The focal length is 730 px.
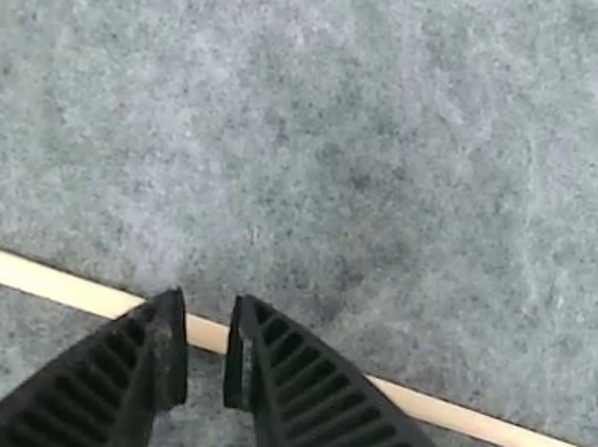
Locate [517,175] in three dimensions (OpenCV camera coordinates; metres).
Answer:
(0.055, -0.012, 0.191)

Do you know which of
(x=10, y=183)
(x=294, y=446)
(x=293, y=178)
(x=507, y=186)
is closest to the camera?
(x=294, y=446)

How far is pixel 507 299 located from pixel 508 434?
0.032 m

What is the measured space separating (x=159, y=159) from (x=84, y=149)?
0.015 metres

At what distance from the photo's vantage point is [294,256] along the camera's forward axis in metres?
0.161

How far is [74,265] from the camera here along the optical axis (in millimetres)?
140

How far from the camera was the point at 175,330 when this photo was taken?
0.122m

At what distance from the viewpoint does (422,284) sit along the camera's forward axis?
0.574 feet

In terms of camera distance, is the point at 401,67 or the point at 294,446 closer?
the point at 294,446

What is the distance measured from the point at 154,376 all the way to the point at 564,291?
0.390 feet

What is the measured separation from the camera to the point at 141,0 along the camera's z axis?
152 mm

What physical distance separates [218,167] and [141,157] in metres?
0.017

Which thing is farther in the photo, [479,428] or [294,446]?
[479,428]

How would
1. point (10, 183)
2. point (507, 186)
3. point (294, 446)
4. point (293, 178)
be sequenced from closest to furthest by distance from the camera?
point (294, 446)
point (10, 183)
point (293, 178)
point (507, 186)

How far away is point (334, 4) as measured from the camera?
0.173 metres

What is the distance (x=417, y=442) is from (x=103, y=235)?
0.076 metres

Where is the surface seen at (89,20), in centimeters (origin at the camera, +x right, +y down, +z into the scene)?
(-4.3, -4.2, 14.7)

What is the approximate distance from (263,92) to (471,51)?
60 millimetres

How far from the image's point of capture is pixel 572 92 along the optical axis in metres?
0.203

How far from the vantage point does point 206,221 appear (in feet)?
0.503

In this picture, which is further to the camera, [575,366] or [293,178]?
[575,366]

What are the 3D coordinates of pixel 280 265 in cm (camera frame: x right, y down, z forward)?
(-0.4, 0.9, 16.0)

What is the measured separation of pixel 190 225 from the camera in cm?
15.2
